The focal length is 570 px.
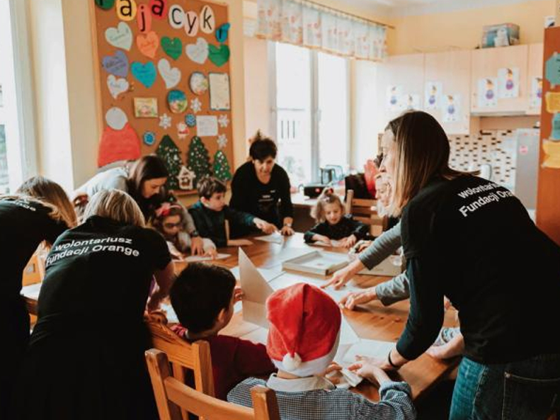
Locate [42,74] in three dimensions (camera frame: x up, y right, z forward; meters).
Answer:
(0.75, -1.32, 3.20)

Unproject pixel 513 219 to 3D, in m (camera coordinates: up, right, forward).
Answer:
(-0.02, 0.55, 1.32)

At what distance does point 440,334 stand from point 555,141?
2.15 metres

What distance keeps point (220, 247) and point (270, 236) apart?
0.36 meters

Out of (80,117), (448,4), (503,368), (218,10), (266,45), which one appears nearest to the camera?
(503,368)

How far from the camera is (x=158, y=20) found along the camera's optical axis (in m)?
3.49

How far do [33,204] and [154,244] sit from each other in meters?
0.51

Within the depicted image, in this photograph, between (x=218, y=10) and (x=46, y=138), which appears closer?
(x=46, y=138)

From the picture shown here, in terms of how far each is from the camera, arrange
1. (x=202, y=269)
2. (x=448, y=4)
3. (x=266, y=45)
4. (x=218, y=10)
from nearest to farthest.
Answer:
(x=202, y=269), (x=218, y=10), (x=266, y=45), (x=448, y=4)

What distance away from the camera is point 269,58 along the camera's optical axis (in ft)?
16.7

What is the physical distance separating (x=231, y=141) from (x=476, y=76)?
2.78 meters

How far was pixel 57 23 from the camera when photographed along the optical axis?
306 cm

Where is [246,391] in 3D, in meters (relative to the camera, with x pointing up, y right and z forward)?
(-0.41, -0.08, 1.31)

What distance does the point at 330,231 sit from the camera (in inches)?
129

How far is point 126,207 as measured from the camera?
186 cm

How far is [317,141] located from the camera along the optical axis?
594 cm

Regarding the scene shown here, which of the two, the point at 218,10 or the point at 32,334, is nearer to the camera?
the point at 32,334

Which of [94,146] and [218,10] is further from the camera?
[218,10]

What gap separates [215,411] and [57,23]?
266 centimetres

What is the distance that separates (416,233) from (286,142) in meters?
4.34

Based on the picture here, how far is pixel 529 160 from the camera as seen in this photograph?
4.85 metres

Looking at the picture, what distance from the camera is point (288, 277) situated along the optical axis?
7.76ft

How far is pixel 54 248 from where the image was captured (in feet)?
5.57
